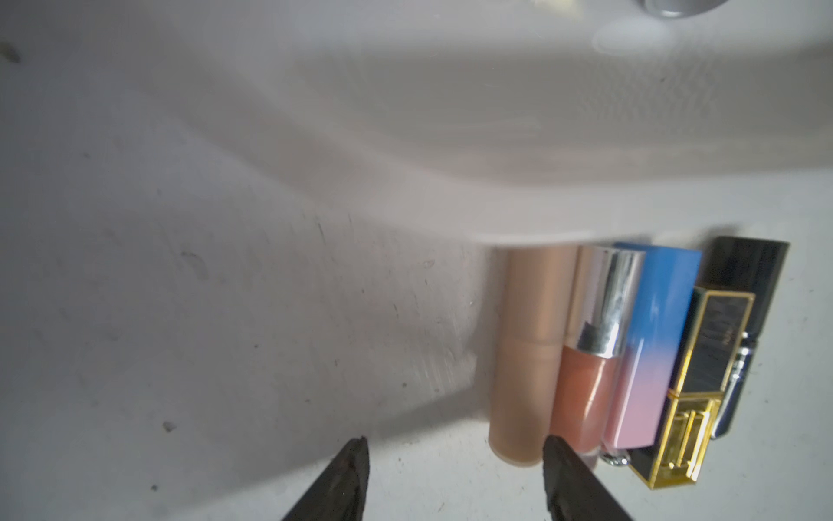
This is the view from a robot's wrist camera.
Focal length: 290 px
Tip to tip, the beige tube measures about 7.2 centimetres.
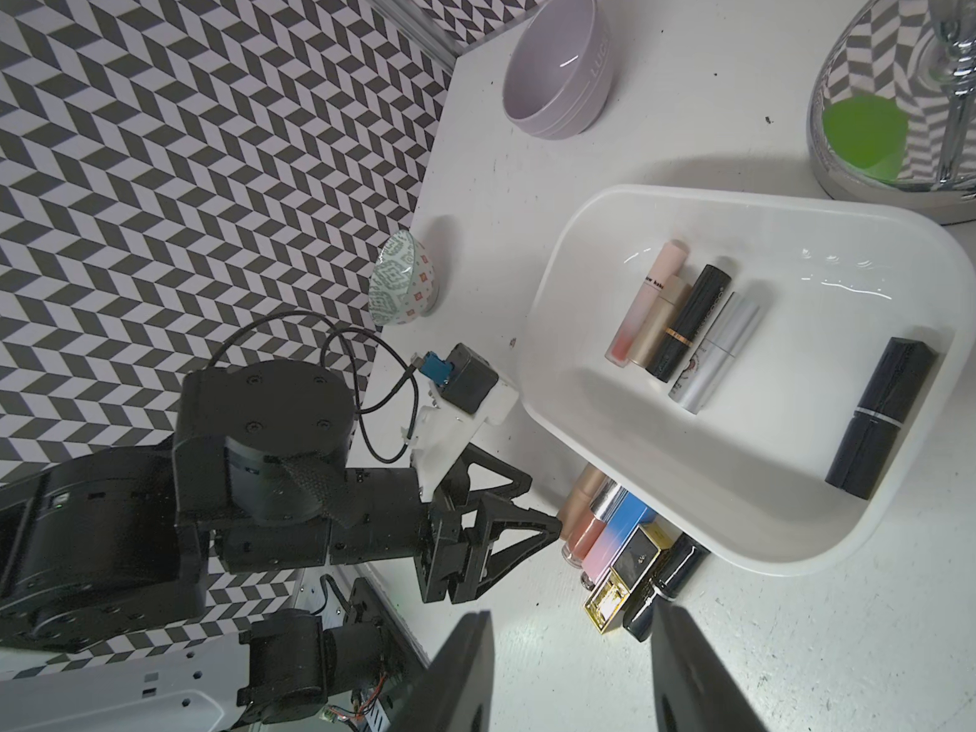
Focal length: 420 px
Tip to tip, the white storage box measures about 24.1 centimetres.
